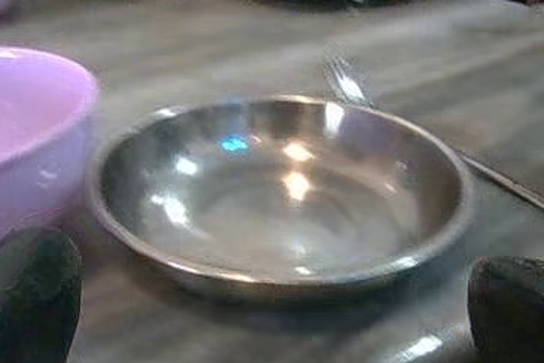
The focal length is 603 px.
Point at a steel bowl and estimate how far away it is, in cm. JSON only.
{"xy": [280, 191], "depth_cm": 28.2}
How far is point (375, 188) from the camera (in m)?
0.280
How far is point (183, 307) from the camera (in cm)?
22.0
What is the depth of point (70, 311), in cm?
9.6
